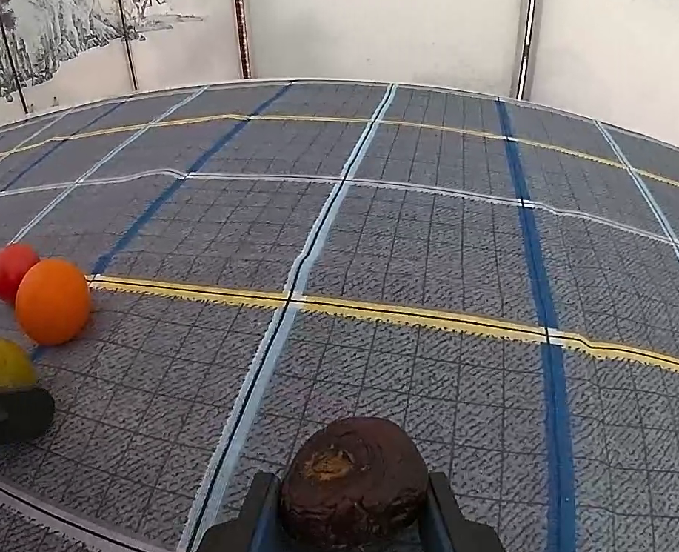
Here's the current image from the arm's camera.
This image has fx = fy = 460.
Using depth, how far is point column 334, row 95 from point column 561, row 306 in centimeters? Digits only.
31.1

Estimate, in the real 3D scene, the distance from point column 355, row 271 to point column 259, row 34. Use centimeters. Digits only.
74.4

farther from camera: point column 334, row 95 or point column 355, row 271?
point column 334, row 95

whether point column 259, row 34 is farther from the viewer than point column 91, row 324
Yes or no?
Yes.

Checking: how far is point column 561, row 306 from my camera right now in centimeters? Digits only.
17.8

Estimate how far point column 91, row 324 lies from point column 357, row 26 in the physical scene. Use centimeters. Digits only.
71.6

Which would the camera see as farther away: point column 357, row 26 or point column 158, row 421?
point column 357, row 26

